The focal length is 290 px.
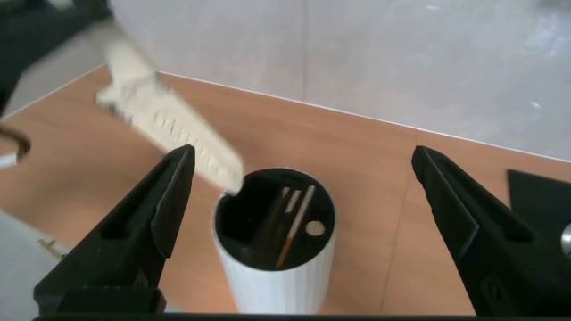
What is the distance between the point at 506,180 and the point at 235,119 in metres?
0.653

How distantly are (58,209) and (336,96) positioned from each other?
700 millimetres

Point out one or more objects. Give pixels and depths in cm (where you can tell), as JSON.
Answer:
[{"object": "knife blade", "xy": [174, 129]}, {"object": "holder", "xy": [274, 241], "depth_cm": 32.2}]

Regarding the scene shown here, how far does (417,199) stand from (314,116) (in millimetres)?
338

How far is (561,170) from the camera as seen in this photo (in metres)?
0.599

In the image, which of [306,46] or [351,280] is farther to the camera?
[306,46]

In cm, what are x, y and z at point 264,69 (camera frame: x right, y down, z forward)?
(-5.2, -24.9, 78.2)

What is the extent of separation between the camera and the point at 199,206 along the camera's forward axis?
0.601m

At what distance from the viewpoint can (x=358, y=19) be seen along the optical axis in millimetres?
593

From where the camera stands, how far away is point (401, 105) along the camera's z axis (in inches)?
26.73

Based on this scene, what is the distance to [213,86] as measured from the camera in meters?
0.910

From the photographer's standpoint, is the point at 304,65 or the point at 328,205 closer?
the point at 328,205

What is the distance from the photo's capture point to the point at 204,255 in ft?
1.726

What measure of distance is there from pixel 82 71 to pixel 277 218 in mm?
984

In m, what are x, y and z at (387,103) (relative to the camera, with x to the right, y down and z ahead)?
(0.250, -0.139, 0.690)

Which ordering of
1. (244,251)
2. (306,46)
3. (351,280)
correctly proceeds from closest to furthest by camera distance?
1. (244,251)
2. (351,280)
3. (306,46)

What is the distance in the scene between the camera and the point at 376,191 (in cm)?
61.1

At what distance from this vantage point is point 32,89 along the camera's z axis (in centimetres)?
85.4
